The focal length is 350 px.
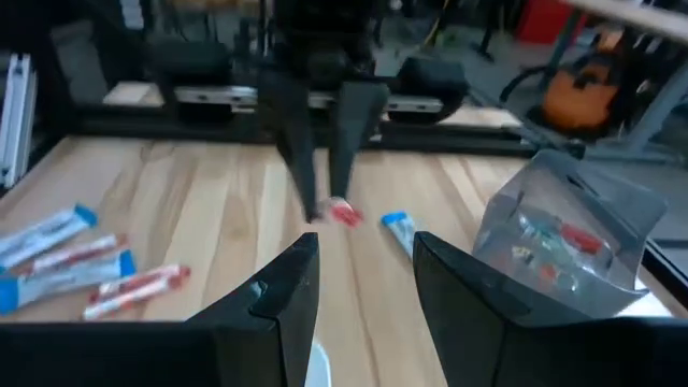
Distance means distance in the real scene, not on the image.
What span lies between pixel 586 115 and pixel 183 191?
2914mm

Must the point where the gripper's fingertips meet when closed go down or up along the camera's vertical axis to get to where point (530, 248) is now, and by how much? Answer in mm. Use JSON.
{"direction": "down", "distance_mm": 34}

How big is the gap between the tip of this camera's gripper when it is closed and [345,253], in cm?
26.5

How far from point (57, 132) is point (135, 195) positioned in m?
0.180

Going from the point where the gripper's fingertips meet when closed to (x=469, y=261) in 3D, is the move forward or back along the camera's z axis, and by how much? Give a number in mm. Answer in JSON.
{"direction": "back", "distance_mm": 25}

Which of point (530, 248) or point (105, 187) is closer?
point (530, 248)

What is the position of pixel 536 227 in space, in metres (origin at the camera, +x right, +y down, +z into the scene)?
(0.230, 0.045, 0.410)

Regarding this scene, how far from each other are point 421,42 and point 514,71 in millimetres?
1084

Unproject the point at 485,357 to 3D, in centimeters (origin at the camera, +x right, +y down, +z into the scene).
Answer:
(2.8, 3.3, 6.7)

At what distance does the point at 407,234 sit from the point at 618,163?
271.3 centimetres

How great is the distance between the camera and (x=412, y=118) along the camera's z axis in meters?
0.252

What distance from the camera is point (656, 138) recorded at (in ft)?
8.533

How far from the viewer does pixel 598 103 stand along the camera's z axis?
8.062 feet

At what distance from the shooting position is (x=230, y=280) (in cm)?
32.6

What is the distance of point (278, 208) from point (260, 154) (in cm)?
11.8

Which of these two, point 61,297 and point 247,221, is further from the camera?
point 247,221

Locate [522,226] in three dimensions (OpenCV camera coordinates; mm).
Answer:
(214, 43, 412)

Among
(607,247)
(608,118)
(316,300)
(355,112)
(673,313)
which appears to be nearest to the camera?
(316,300)

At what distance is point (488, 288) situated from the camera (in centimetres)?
7.0

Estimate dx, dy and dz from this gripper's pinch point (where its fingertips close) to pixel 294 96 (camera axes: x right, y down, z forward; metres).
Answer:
(-0.037, -0.069, 0.080)

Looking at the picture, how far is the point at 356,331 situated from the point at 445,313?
0.769ft

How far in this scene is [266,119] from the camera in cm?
20.9

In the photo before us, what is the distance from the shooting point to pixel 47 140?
0.454 meters

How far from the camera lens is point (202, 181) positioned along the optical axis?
0.434 m

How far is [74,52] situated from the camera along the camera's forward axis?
457 mm

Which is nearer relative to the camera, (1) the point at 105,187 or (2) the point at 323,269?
(2) the point at 323,269

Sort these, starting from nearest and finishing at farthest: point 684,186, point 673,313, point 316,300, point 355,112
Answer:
point 316,300
point 355,112
point 673,313
point 684,186
